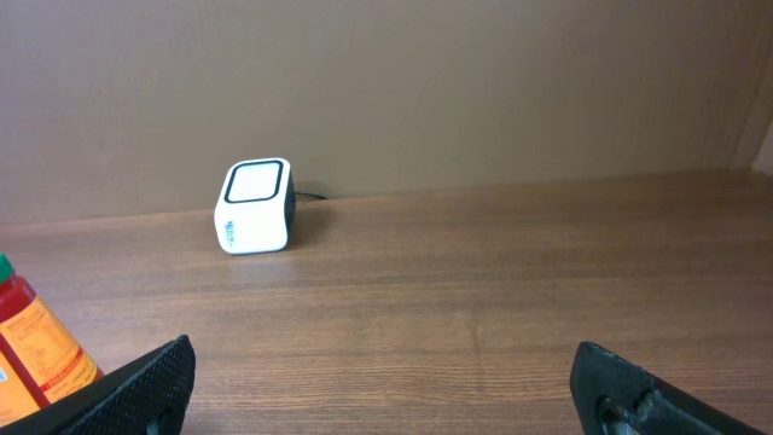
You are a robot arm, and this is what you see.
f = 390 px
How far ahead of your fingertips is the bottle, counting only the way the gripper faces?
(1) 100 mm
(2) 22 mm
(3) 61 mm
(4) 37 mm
1
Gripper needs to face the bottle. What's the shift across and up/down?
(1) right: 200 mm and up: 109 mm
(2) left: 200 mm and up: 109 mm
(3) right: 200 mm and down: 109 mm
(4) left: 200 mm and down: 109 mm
4
